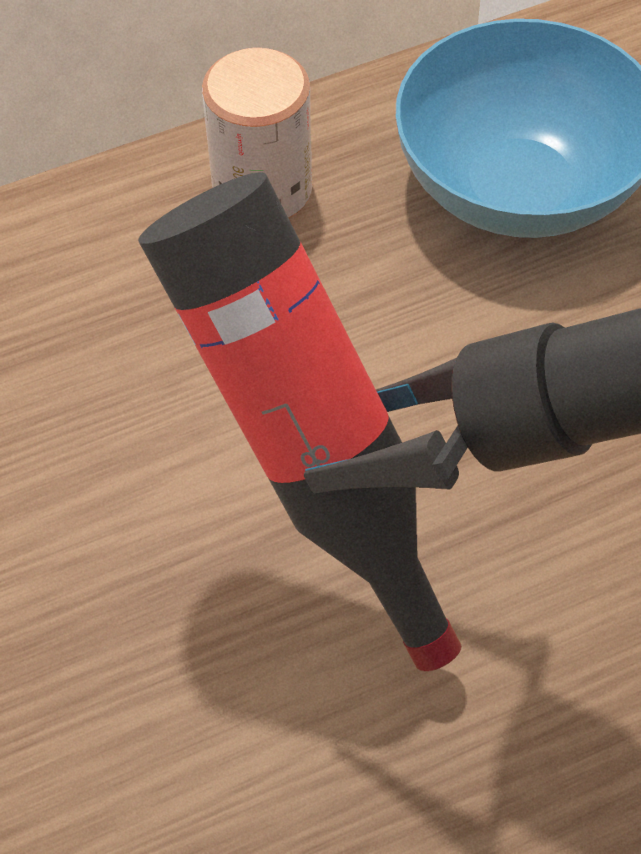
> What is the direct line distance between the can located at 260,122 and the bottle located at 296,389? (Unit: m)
0.296 m.
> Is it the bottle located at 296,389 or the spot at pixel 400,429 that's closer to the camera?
The bottle located at 296,389.
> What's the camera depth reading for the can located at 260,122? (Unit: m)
1.039 m.
